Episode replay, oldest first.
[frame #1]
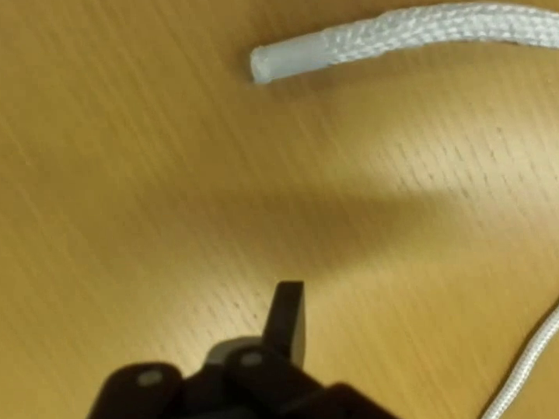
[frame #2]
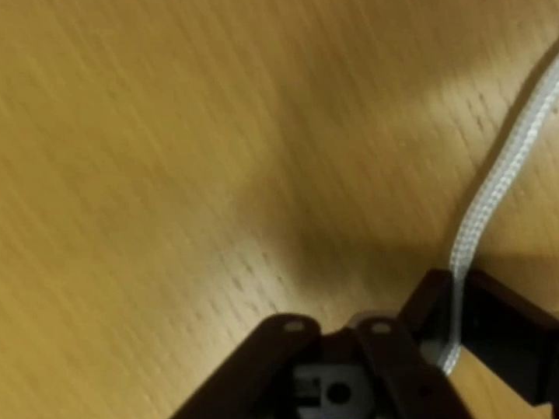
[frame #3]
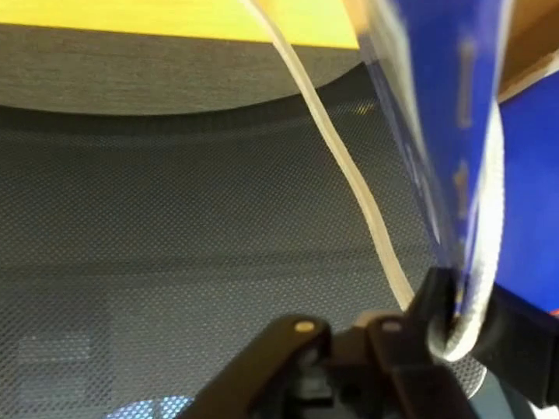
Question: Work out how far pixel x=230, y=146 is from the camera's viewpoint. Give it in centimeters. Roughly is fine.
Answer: 47 cm.

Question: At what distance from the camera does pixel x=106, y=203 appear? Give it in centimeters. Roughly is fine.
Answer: 43 cm.

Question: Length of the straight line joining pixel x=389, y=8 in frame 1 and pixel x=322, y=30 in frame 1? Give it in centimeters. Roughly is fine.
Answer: 3 cm.

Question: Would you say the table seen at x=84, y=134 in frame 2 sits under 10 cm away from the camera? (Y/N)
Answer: N.

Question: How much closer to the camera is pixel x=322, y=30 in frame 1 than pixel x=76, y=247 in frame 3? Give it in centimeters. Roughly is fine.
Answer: 19 cm.

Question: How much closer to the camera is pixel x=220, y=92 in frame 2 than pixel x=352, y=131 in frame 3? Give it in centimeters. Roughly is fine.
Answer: 29 cm.

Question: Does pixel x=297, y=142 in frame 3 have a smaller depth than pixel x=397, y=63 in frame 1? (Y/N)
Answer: N.

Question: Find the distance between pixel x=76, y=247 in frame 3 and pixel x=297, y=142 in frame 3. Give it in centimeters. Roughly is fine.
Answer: 18 cm.

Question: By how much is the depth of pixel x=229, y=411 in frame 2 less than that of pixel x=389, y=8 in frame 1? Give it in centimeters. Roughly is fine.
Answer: 12 cm.

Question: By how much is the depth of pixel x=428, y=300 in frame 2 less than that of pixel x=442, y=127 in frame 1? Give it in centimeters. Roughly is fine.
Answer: 8 cm.

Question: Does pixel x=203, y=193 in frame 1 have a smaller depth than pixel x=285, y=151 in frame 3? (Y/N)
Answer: Y.

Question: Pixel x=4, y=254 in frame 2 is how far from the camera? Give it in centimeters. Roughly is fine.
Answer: 17 cm.

